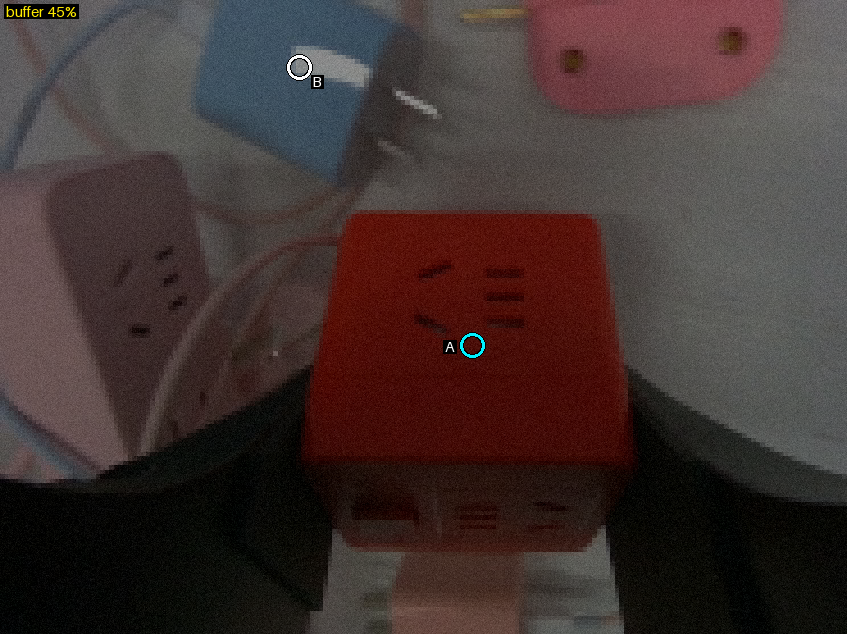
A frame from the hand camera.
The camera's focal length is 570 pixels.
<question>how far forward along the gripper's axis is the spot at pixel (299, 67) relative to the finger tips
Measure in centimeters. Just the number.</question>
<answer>4.1</answer>
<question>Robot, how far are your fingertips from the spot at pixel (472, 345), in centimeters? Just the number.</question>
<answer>4.2</answer>
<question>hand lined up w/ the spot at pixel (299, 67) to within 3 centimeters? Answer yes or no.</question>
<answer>No</answer>
